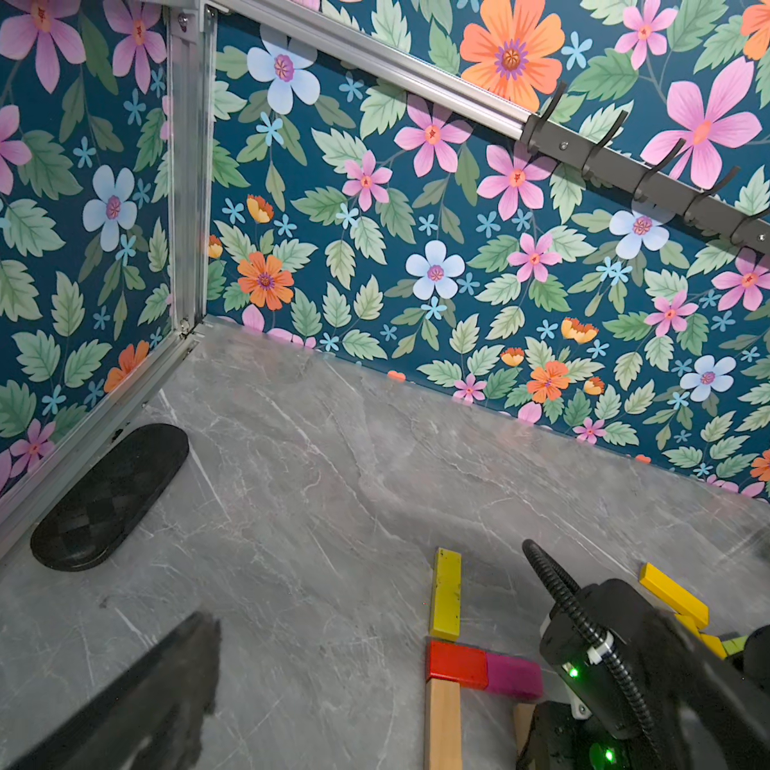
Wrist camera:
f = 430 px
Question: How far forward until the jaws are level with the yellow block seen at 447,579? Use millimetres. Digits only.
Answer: 273

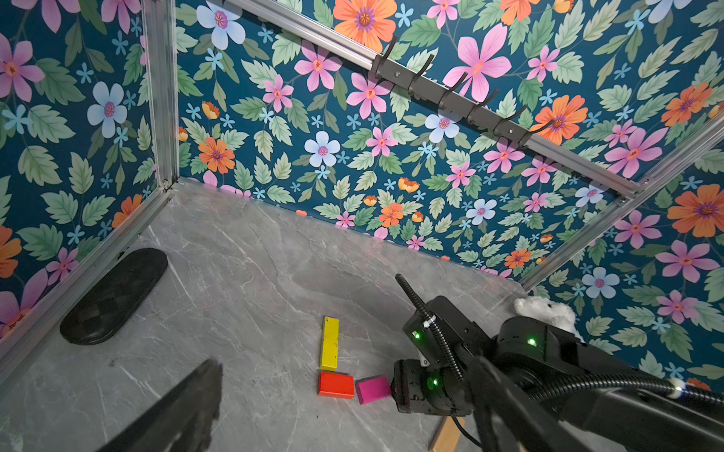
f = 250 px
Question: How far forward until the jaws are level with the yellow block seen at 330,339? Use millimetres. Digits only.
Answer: 268

